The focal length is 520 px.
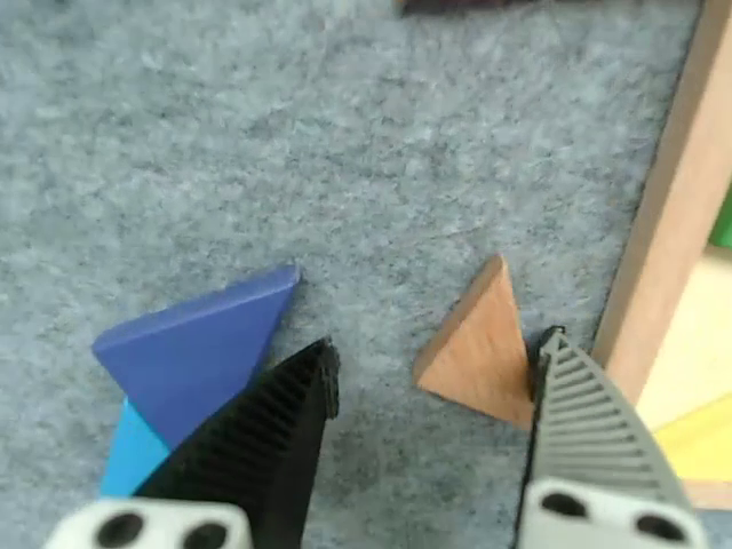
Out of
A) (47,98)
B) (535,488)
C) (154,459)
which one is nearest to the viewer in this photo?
(535,488)

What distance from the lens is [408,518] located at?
0.15m

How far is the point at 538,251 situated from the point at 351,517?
9.3 centimetres

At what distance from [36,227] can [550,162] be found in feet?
0.34

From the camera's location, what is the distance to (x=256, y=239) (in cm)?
10.7

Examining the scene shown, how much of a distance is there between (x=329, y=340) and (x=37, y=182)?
6.8 cm

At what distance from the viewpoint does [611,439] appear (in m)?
0.09

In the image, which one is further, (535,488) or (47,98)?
(47,98)

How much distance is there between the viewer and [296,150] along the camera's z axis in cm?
9.9

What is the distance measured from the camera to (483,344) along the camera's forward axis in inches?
4.36

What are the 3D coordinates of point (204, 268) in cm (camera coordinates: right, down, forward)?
(-3.4, -0.1, 11.1)

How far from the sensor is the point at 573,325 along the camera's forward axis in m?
0.12

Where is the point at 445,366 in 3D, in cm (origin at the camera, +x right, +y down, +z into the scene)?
(1.8, 2.0, 11.4)

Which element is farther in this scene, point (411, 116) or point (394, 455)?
point (394, 455)

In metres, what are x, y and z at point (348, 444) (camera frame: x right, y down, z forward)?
(-0.004, 0.044, 0.134)

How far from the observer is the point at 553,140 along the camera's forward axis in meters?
0.10

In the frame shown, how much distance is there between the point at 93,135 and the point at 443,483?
0.12 metres

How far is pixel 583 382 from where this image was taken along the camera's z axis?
10.0 centimetres

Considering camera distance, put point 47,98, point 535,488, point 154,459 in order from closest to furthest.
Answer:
point 535,488
point 47,98
point 154,459

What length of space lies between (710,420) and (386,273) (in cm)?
8.5

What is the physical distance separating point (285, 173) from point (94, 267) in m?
0.05

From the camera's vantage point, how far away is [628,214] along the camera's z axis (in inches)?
4.08

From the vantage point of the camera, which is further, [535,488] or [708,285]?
[708,285]
